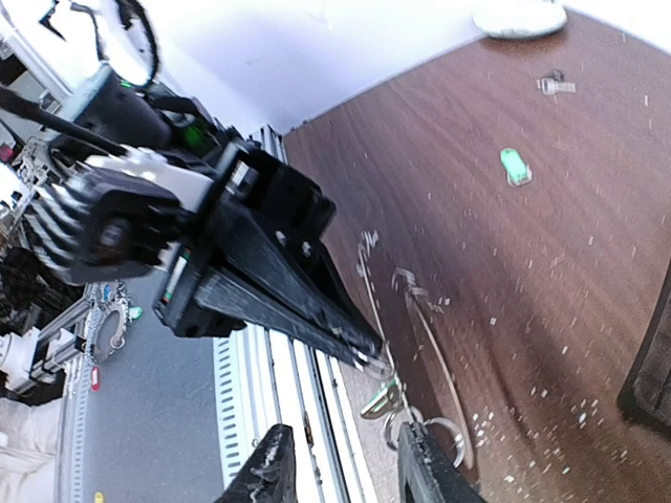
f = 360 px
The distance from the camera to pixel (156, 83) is 9.4 in.
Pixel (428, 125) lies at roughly 19.4 in from the camera.
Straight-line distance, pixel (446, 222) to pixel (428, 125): 7.4 in.
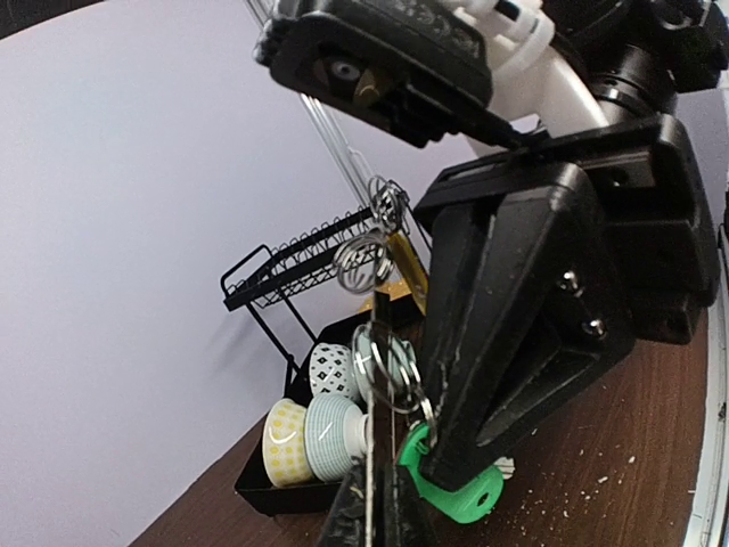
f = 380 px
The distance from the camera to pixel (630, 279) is 3.7 in.
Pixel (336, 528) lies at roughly 2.5 in from the camera.
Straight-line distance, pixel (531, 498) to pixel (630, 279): 11.7 in.
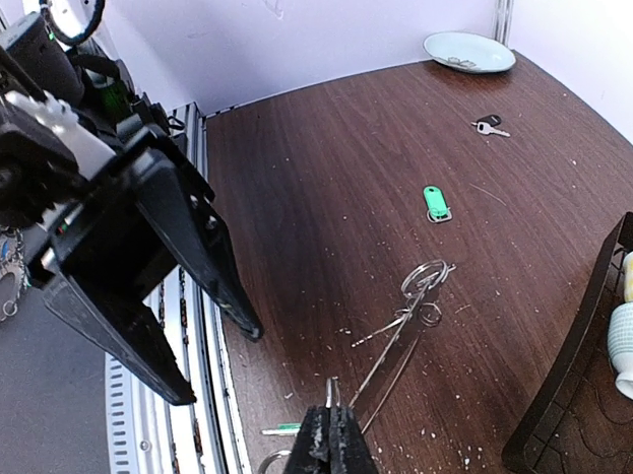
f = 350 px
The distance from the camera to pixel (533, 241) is 13.7 in.
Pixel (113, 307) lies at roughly 5.4 in from the camera.
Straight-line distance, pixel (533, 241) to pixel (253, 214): 13.7 in.
